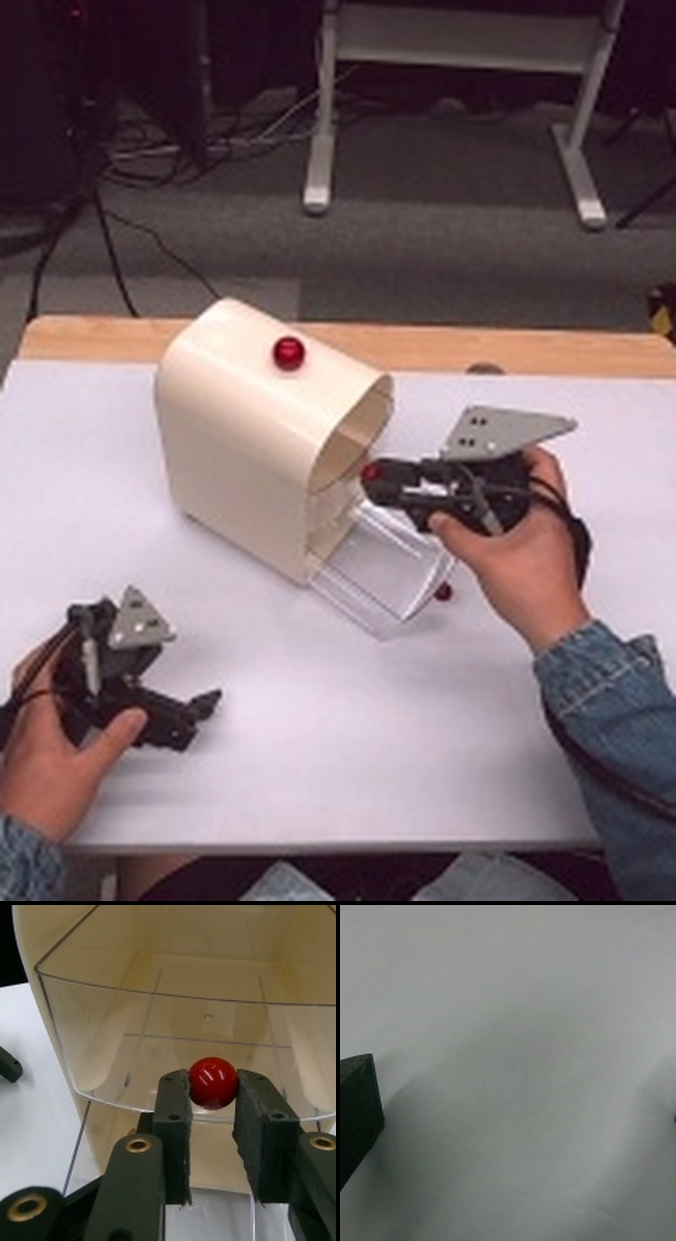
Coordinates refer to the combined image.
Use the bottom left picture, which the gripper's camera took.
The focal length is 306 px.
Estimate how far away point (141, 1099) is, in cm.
13.9
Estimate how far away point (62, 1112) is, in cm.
26.1
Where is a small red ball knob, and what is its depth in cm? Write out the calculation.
Location: (214, 1082)
Edge pixels: (213, 1056), (213, 1110)
Span in the image = 1110 - 1056 = 54 px
Real span ≈ 1.9 cm
Depth = focal length · real span / span in the image = 306 · 1.9 / 54 = 10.8 cm
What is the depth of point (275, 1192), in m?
0.079
